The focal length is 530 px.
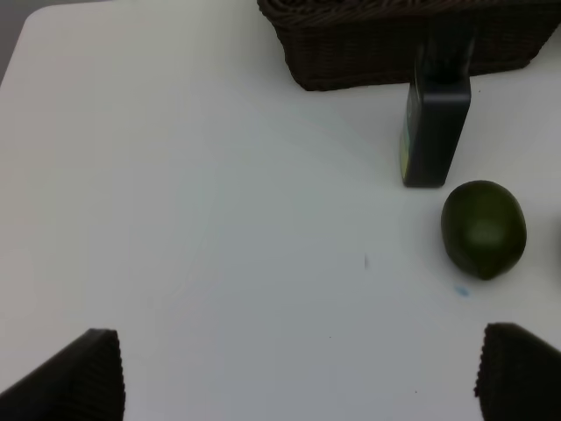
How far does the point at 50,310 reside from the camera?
395mm

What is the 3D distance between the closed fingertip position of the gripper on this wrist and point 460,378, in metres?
0.27

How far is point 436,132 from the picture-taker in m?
0.39

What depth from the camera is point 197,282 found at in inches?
15.88

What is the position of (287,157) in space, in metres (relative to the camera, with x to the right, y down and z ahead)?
(0.002, -0.050, 0.472)

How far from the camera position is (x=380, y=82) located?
1.684 ft

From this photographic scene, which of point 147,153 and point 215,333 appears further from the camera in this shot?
point 147,153

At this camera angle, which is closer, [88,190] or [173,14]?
[88,190]

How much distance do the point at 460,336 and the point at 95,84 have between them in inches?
16.16

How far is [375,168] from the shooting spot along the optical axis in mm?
461

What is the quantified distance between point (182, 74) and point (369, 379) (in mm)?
348

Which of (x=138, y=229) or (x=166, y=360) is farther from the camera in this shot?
(x=138, y=229)

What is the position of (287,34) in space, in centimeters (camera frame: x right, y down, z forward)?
(0.1, -15.2, 45.3)

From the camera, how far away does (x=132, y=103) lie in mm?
517

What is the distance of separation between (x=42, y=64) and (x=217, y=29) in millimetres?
185

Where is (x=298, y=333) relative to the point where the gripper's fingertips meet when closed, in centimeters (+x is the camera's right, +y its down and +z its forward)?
(0.6, 5.5, 25.4)

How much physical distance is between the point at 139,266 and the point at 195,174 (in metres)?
0.10

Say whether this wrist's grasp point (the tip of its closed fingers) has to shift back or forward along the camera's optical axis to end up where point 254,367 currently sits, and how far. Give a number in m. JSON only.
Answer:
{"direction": "forward", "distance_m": 0.241}

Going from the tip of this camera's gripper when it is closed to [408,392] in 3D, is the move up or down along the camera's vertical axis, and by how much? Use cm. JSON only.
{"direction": "down", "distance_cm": 8.7}

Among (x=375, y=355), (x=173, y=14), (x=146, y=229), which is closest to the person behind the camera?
(x=375, y=355)

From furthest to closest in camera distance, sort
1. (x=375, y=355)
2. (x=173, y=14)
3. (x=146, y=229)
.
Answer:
(x=173, y=14) → (x=146, y=229) → (x=375, y=355)

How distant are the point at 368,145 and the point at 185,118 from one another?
0.17 meters

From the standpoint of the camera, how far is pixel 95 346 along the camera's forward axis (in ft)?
0.36

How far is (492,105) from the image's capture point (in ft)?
1.64

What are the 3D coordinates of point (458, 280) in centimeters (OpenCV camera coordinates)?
(12.8, 4.9, 39.7)

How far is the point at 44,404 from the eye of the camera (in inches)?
3.48

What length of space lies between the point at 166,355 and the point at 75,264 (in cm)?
11.0
